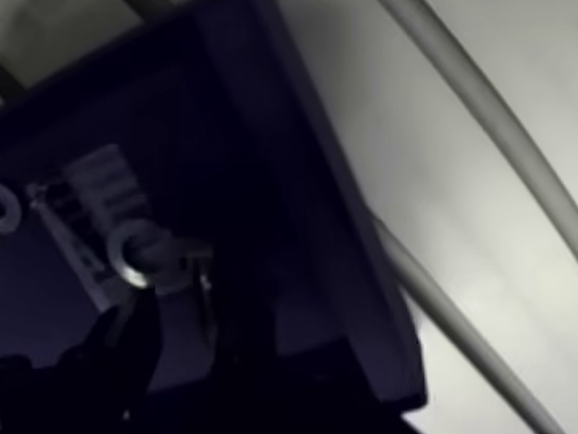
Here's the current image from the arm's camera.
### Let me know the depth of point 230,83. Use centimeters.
13.5 cm

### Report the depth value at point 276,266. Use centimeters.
17.9 cm

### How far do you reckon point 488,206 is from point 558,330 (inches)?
2.2 in

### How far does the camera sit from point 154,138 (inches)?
6.5 in

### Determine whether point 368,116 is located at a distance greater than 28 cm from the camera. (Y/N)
N

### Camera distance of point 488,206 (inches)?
6.8 in

